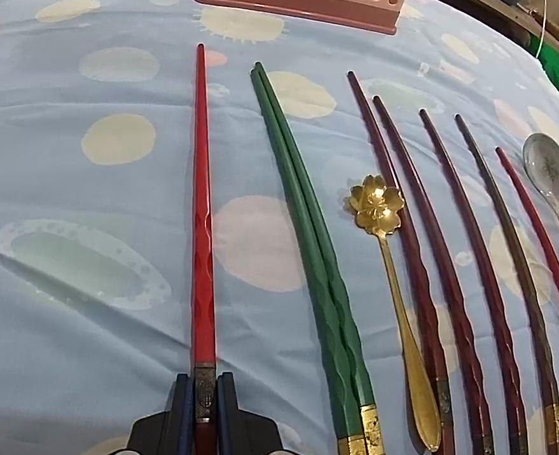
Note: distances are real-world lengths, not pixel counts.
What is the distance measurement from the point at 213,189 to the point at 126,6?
20.4 centimetres

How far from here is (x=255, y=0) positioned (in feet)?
0.940

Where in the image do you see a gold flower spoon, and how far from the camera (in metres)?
(379, 202), 0.176 metres

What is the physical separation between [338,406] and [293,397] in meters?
0.017

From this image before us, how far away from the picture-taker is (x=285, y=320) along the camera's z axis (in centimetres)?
13.9

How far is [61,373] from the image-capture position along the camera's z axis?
0.349ft

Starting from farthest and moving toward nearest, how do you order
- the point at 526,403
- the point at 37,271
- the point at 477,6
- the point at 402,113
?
the point at 477,6
the point at 402,113
the point at 526,403
the point at 37,271

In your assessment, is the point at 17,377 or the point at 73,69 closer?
the point at 17,377

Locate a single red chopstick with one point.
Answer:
[202, 202]

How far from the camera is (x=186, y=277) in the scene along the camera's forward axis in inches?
5.45

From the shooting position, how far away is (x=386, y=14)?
0.314 meters

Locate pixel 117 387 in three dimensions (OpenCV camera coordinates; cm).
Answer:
(-5.1, 5.1, 11.0)

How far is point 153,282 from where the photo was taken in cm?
13.4

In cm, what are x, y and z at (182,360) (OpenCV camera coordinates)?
(-3.1, 4.4, 12.1)

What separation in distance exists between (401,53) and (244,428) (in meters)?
0.316

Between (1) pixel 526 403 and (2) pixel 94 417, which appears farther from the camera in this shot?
(1) pixel 526 403

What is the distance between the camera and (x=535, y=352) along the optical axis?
0.540ft

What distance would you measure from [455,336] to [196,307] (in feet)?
0.366

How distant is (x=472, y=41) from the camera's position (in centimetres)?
40.7
